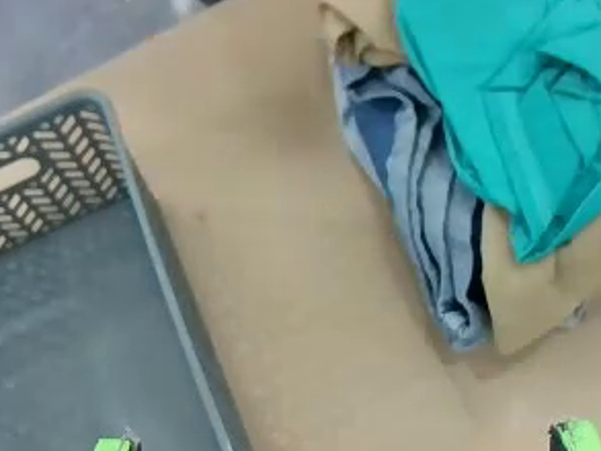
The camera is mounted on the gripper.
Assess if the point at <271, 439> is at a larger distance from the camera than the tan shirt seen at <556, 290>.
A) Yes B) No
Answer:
A
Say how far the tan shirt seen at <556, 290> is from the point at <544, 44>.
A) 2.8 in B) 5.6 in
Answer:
B
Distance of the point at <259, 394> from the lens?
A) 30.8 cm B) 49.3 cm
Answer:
B
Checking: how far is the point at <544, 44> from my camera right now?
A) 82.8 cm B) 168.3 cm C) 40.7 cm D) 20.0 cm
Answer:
C
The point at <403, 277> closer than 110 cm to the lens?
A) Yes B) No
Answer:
A
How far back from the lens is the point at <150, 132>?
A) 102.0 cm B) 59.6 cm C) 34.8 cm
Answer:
B
